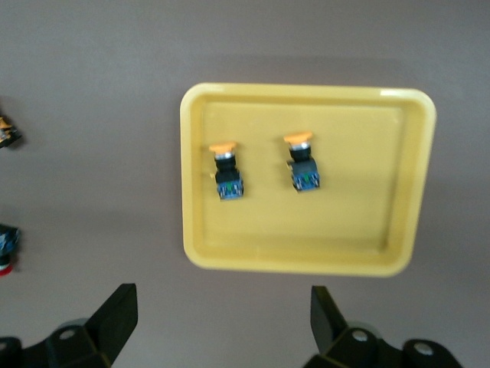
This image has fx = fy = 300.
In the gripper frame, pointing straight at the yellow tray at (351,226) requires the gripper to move down.
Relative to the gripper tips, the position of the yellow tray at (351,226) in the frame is higher.
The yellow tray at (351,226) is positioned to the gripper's right.
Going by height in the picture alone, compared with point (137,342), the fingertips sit higher.
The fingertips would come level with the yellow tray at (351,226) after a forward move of 29 cm.
